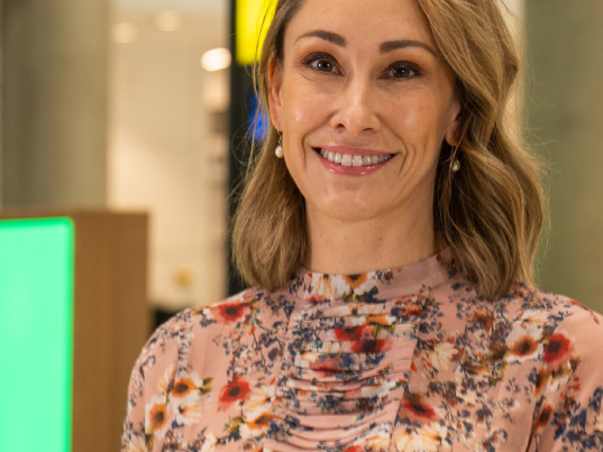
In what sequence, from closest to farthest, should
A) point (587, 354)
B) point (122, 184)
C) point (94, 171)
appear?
point (587, 354) < point (94, 171) < point (122, 184)

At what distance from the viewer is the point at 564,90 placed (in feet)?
10.7

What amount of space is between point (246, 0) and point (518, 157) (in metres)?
1.71

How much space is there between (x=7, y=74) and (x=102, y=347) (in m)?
6.39

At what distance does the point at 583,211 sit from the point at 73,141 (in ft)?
15.0

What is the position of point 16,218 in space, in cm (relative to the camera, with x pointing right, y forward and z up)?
(-50, 232, 1)

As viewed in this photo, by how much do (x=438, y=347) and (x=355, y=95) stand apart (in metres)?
0.22

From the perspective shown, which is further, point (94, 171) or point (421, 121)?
point (94, 171)

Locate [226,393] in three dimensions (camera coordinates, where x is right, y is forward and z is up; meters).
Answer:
(-0.07, 1.16, -0.15)

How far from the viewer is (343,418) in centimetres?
112

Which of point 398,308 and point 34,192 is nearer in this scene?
point 398,308

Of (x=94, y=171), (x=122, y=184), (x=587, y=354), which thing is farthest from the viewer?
(x=122, y=184)

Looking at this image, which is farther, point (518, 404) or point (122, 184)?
point (122, 184)

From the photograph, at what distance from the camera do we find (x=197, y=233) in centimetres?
985

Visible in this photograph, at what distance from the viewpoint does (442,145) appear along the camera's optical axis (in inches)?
46.2

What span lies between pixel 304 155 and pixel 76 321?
110cm

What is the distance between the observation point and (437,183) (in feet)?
3.88

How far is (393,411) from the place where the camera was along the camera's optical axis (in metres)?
1.10

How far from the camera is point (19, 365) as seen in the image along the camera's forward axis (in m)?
2.30

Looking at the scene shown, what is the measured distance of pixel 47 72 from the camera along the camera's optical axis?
24.6 feet

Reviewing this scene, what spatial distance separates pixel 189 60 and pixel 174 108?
0.38m

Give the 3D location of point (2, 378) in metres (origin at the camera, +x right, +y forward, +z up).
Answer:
(-0.54, 2.34, -0.28)

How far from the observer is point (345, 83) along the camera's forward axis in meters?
1.12
